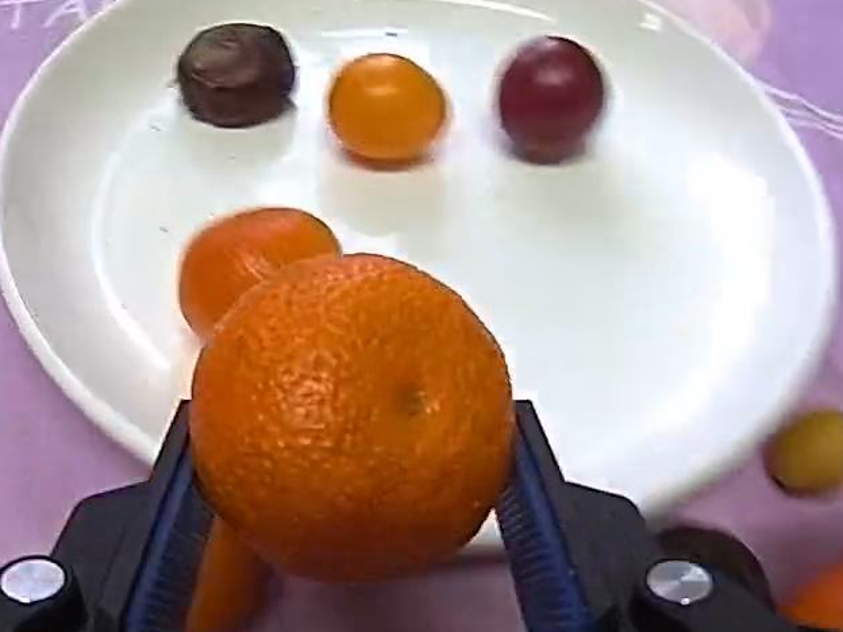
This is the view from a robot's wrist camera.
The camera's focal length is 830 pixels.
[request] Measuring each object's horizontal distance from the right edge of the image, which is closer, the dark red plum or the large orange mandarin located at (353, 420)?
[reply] the dark red plum
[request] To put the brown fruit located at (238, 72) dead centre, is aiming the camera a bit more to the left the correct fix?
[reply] yes
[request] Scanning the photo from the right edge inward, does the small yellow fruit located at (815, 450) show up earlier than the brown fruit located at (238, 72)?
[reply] yes
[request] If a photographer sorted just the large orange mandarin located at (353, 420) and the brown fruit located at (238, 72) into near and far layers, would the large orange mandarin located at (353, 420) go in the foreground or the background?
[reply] the foreground
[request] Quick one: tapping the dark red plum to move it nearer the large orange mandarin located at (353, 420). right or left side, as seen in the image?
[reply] right
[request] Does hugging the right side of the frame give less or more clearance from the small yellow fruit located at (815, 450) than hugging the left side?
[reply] less
